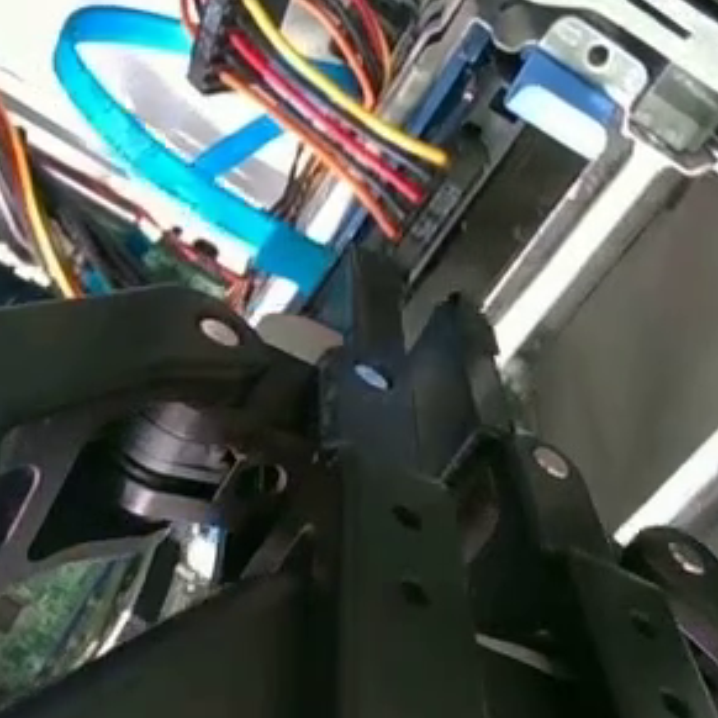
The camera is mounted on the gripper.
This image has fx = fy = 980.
Q: How long is the blue carrier at (x=558, y=85) in actual size?
A: 1.8 cm
Q: will need to grip the blue carrier at (x=558, y=85), how wide is it
A: 1.1 cm
Q: how far is the blue carrier at (x=558, y=85) from the power plug at (x=215, y=18) in real life
A: 5.8 cm
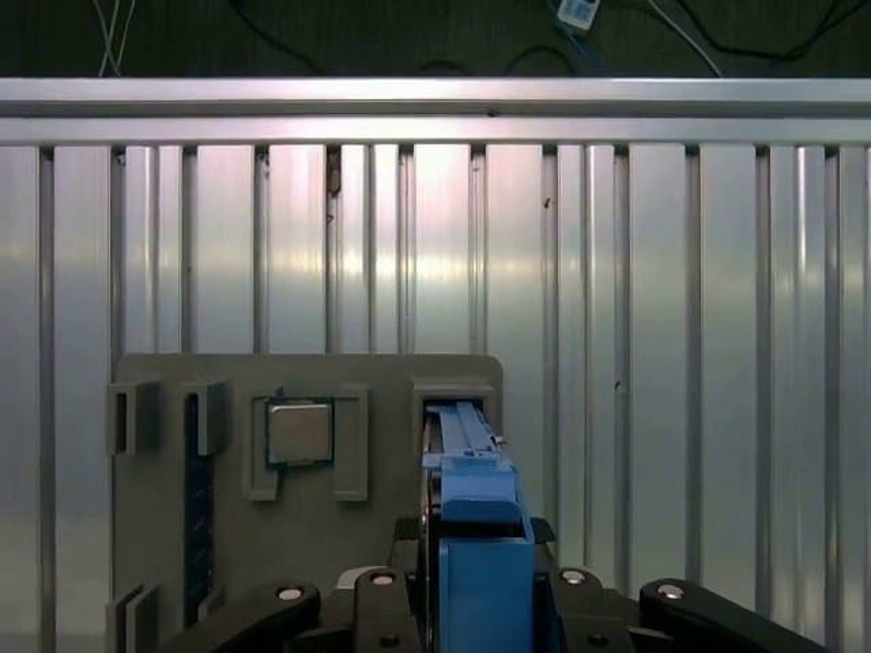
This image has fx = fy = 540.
Q: will need to grip the square chip at (x=300, y=431), how wide is it
A: 3.2 cm
